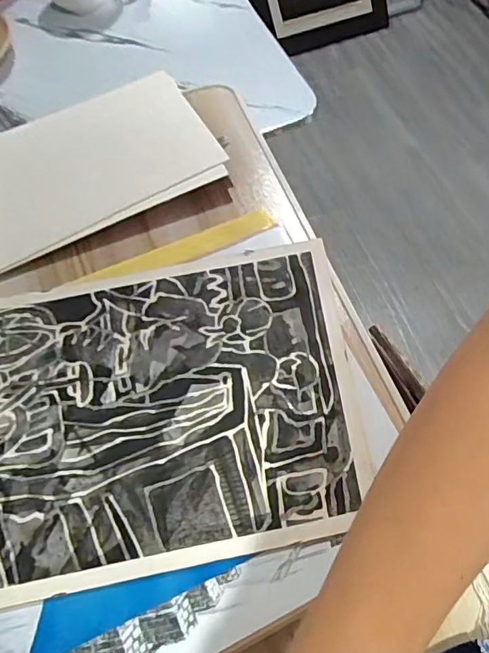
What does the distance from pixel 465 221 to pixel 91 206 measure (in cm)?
113.6

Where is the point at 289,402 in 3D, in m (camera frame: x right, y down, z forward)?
(0.039, 0.060, 0.393)

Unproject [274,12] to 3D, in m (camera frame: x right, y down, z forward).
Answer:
(0.142, -1.052, 1.877)

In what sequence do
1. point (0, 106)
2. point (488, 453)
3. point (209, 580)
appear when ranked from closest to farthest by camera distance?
point (488, 453) < point (209, 580) < point (0, 106)

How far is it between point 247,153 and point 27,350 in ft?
1.002

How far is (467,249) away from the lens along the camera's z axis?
136.9cm

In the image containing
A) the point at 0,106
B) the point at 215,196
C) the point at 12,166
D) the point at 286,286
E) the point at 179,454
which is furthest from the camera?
the point at 0,106

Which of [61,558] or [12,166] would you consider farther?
[12,166]

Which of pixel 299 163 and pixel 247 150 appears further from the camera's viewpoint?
pixel 299 163

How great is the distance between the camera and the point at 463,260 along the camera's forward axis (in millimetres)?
1369

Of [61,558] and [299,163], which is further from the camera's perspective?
[299,163]

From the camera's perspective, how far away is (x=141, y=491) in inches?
15.18

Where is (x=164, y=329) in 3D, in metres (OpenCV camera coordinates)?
(-0.057, 0.006, 0.453)

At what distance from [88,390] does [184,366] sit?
7.6 cm

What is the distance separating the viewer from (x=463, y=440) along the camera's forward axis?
21.2 centimetres

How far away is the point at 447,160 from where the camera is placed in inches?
62.58

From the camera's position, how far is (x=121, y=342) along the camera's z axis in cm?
45.5

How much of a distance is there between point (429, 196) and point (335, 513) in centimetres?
140.9

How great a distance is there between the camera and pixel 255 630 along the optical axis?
1.059 ft

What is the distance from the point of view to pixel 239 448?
1.262 ft

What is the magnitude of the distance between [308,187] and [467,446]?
1.415 m

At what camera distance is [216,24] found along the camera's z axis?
0.941 m

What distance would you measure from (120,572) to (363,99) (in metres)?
1.704
